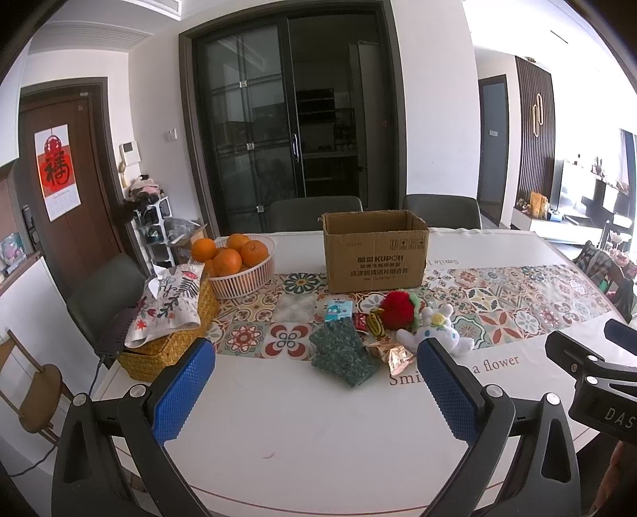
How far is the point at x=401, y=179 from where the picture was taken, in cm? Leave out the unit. 153.2
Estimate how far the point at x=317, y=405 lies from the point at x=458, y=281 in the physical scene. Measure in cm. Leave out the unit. 47.3
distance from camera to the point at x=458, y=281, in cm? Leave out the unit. 56.7
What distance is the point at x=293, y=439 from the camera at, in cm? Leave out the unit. 29.0
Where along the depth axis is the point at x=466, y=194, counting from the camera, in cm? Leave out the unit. 152.0
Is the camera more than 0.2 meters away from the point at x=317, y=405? Yes
